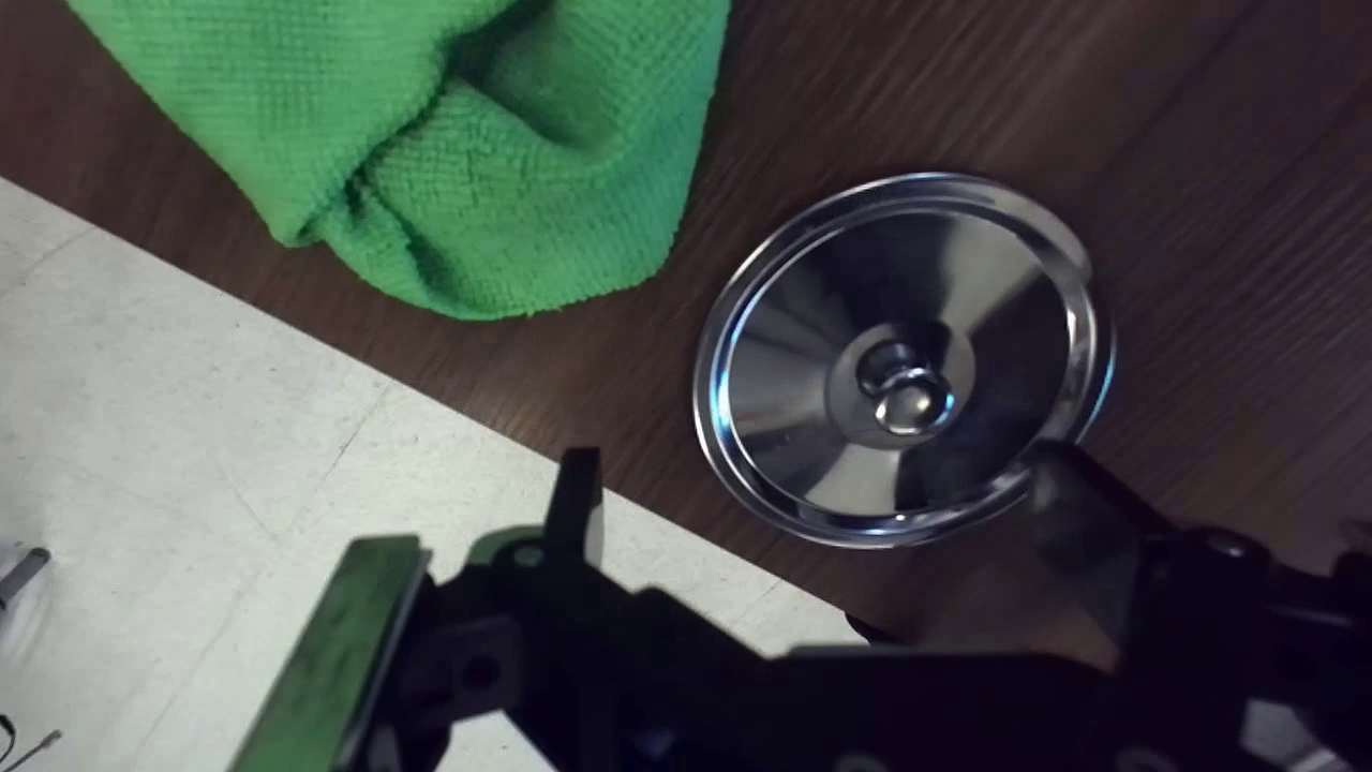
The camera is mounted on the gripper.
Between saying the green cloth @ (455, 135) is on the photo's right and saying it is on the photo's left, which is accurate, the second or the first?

the second

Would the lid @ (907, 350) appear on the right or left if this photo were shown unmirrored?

right

